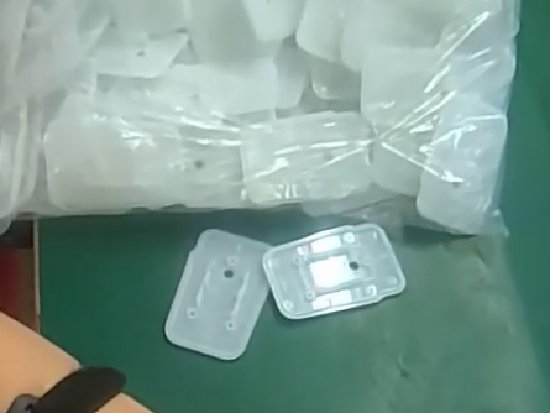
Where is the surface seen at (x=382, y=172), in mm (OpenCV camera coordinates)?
(56, -17, 405)

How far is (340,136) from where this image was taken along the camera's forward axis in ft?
1.313

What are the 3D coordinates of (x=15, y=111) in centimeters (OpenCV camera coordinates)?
(-13.7, -5.0, 39.7)

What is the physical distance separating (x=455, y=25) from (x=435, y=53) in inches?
0.67

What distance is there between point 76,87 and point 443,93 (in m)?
0.191

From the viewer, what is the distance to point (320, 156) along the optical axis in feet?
1.309

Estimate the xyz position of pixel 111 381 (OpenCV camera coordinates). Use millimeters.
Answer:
(-70, 74, 312)

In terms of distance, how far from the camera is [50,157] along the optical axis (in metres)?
0.379

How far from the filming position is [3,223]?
38.0cm

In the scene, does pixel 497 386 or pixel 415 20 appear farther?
pixel 415 20

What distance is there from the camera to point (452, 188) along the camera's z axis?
400mm

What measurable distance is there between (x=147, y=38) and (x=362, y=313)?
0.634 feet

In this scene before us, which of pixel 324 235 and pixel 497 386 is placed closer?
pixel 497 386

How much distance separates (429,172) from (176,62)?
14.8 centimetres

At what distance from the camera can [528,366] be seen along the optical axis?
0.374 m

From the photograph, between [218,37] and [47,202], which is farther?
[218,37]

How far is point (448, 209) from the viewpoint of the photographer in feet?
1.321

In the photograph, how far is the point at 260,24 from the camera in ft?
1.400

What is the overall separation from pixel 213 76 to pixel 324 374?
6.75 inches

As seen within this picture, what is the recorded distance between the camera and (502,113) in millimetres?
422

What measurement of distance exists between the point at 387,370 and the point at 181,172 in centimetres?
14.4
